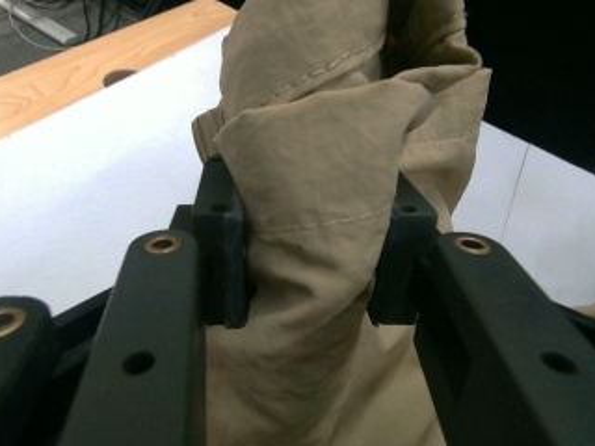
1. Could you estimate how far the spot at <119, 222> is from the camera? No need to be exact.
Roughly 292 millimeters.
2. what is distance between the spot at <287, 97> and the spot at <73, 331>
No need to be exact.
Best guess: 65 millimeters.
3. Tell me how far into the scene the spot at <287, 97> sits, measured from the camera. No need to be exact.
91 millimeters, roughly.
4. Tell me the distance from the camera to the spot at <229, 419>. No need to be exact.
It's 99 millimeters away.
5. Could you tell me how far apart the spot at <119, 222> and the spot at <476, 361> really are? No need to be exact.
Roughly 279 millimeters in a straight line.
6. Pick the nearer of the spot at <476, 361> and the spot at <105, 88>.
The spot at <476, 361> is closest.
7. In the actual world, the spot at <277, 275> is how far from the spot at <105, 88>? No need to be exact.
Around 413 millimeters.
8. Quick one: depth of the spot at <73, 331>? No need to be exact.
Somewhere near 70 millimeters.
